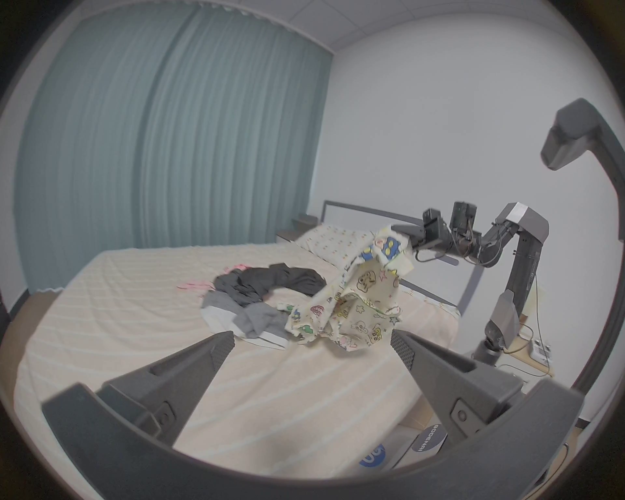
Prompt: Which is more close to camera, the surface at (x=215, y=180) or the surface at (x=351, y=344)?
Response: The surface at (x=351, y=344).

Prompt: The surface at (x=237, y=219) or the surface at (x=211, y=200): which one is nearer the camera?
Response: The surface at (x=211, y=200).

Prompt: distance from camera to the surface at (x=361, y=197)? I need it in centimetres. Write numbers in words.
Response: One hundred thirty-nine centimetres.

